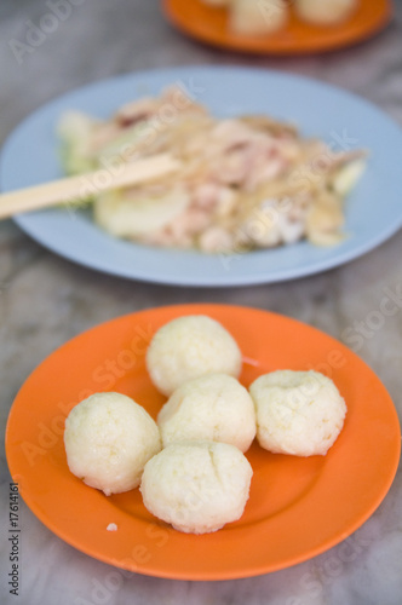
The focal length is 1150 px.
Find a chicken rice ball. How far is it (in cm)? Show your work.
Pixel: (196, 485)
Opposite edges: (141, 490), (250, 480)
Apparent size = sqrt((250 - 141)**2 + (490 - 480)**2) = 109 px
True size ~ 4.6 cm
Distance from the camera = focal length * true size / apparent size = 1150 * 4.6 / 109 = 48.5 cm
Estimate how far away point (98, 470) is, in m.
0.500
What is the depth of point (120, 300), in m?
0.655
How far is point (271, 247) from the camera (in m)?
0.682
